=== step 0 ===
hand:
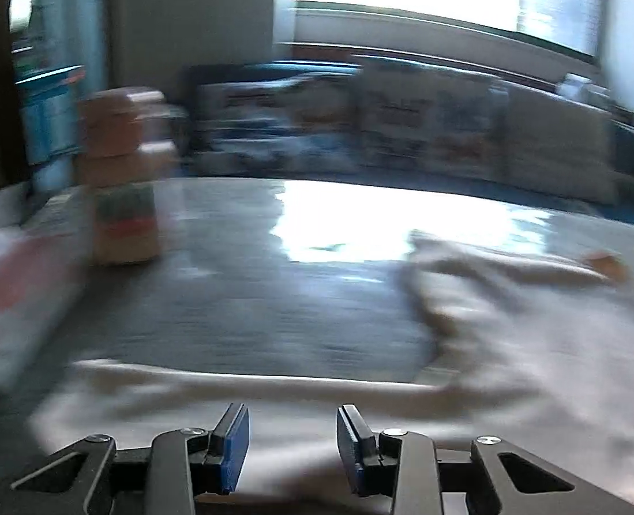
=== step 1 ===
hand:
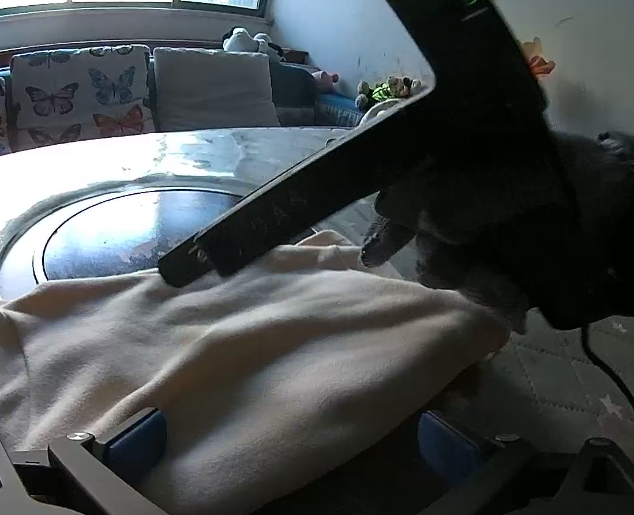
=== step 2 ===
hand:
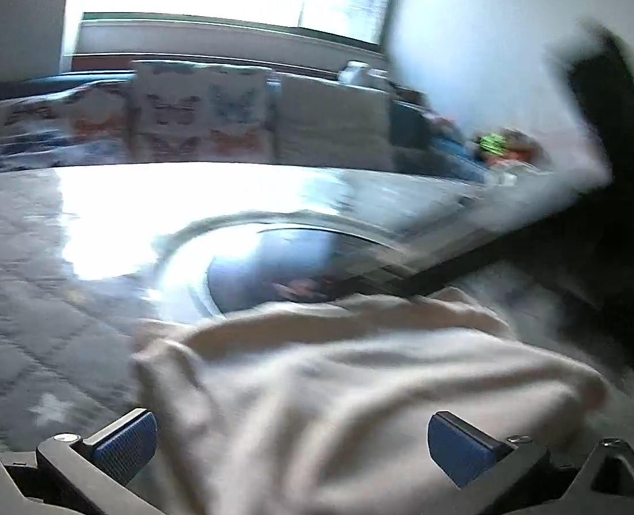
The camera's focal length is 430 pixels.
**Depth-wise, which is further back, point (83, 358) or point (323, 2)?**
Point (323, 2).

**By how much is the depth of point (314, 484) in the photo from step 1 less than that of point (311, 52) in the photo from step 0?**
1.78 meters.

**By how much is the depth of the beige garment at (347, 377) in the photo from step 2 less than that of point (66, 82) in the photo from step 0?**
2.55 meters.

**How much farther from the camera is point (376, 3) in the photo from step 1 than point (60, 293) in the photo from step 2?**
1.79 meters.

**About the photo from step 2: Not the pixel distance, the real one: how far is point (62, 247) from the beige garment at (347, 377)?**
About 0.27 meters.

